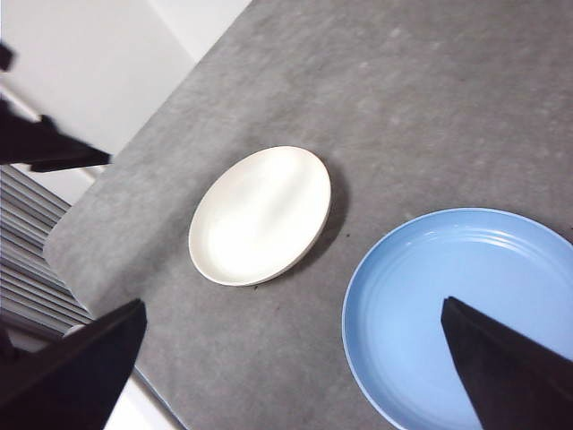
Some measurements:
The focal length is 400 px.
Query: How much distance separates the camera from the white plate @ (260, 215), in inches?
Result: Around 20.3 inches.
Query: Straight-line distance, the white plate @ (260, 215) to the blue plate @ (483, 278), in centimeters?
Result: Close to 27.1 centimeters.
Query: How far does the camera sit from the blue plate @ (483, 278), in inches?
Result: 13.7 inches, roughly.
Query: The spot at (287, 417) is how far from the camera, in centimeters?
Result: Close to 36.5 centimeters.
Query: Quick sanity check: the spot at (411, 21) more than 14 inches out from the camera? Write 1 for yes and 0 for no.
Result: 1
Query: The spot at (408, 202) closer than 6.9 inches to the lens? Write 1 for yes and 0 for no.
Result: 0
